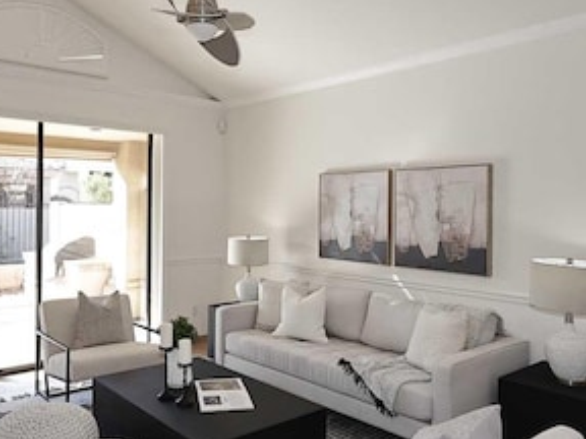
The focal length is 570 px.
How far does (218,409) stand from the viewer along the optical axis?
10.0 feet

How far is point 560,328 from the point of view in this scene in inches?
147

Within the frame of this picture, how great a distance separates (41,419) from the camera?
2.95 m

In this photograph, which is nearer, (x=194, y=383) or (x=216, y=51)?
(x=216, y=51)

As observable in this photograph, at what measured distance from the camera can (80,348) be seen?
435cm

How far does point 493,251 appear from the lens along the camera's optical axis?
4.09 meters

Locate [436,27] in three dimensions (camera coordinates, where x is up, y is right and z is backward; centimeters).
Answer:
(137, 101, -406)

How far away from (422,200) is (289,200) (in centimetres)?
158

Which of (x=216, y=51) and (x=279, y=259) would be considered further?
(x=279, y=259)

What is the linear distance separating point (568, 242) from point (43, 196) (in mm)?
4286

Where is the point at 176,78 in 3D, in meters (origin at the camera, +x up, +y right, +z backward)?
(1.51, -1.26, -5.96)

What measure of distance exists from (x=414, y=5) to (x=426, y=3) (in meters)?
0.09

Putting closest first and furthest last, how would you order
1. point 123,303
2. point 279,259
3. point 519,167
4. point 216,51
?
1. point 216,51
2. point 519,167
3. point 123,303
4. point 279,259

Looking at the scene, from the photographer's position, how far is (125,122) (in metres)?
5.58

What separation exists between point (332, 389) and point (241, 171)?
9.74ft

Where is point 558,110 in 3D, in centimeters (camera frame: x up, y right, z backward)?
(71, 169, -373)

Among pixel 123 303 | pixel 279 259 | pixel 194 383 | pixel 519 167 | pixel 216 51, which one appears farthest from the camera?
pixel 279 259

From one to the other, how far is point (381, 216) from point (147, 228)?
8.57 feet

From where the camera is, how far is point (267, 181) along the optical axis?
19.3 feet

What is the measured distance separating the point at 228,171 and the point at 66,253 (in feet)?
6.58

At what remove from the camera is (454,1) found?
373cm

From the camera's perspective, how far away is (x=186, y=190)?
6143mm
